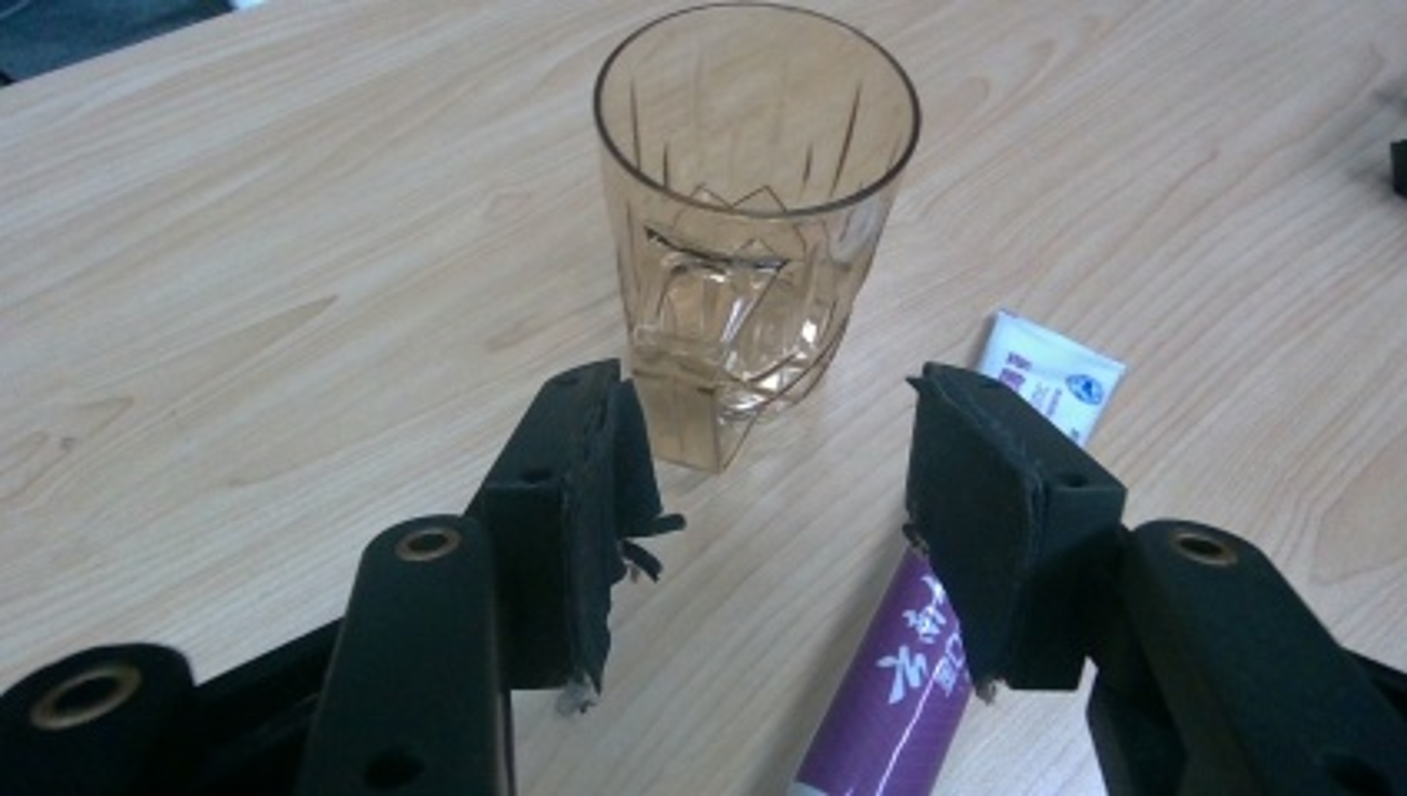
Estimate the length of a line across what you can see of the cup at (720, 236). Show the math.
Actual span: about 6.6 cm
Endpoints: (618, 249), (885, 216)
Span in the image = sqrt((885 - 618)^2 + (249 - 216)^2) = 269 px
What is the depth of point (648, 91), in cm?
19.6
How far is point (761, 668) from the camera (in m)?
0.201
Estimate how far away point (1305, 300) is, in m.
0.272
